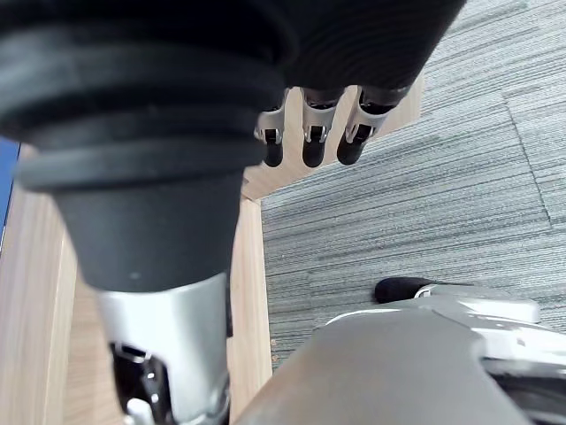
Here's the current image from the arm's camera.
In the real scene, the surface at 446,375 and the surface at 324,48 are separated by 0.100 m, point to point.
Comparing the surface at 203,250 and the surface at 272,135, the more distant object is the surface at 272,135.
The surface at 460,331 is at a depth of 0.110 m.
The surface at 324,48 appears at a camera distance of 0.067 m.
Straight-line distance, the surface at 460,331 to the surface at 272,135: 0.128 m.
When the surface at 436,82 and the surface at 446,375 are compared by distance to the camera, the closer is the surface at 446,375.
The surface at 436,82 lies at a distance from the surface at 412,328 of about 0.783 m.
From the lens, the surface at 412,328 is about 0.086 m away.
